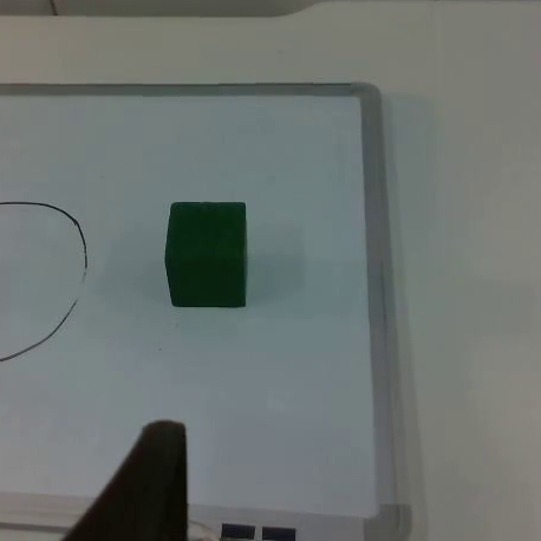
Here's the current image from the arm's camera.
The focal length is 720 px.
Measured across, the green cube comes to 5 centimeters.
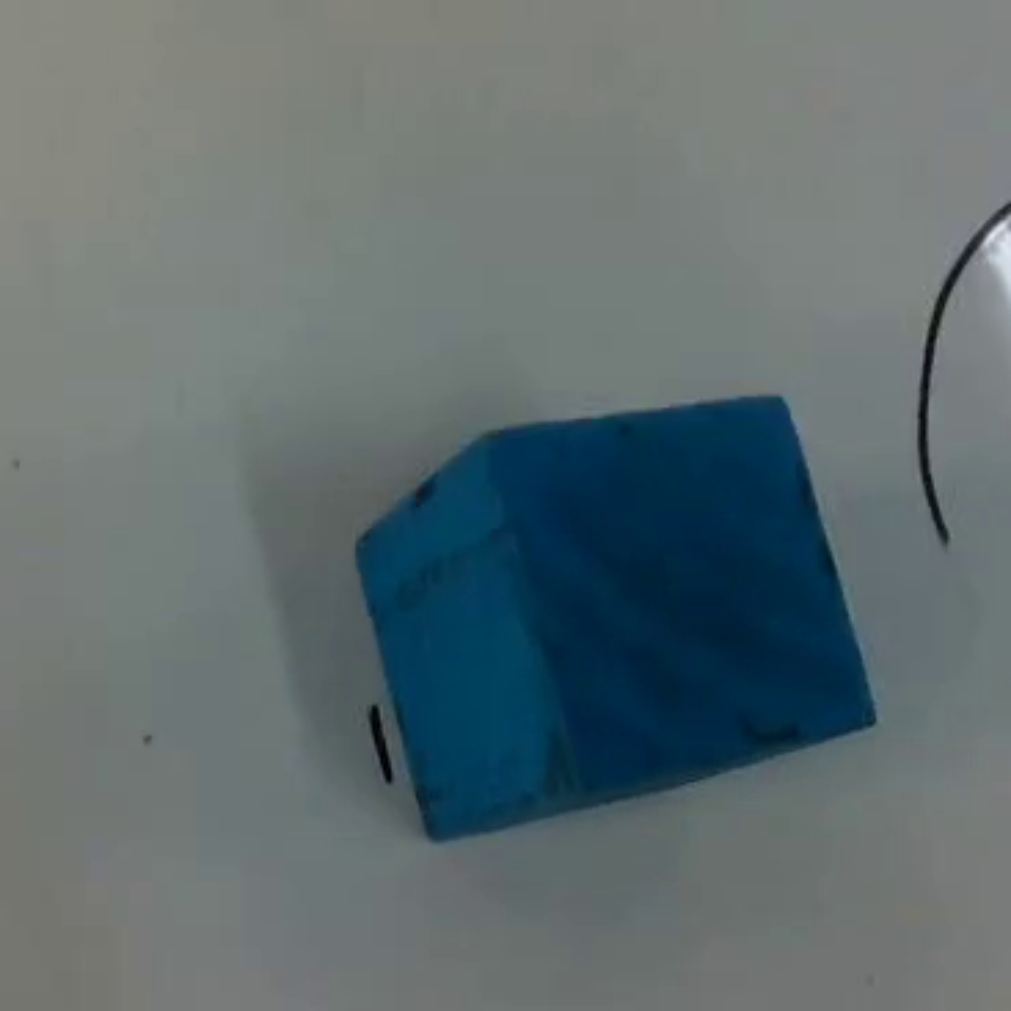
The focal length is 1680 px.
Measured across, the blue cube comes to 7 centimeters.
